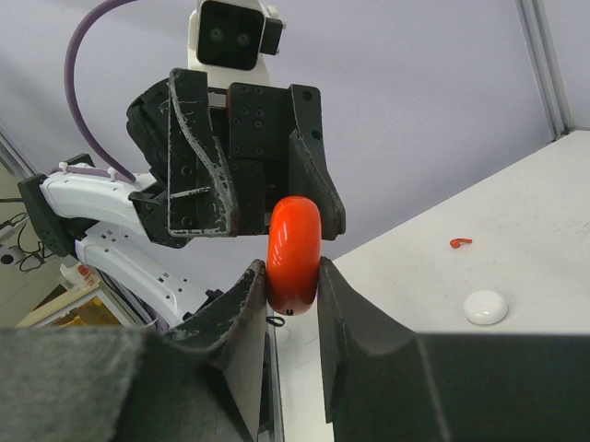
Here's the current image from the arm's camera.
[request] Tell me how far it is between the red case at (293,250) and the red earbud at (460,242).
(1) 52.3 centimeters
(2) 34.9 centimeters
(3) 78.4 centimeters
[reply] 1
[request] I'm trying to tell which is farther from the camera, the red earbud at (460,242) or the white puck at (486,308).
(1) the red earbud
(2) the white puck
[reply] 1
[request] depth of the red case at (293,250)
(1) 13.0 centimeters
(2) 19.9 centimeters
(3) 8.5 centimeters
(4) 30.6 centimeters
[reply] 1
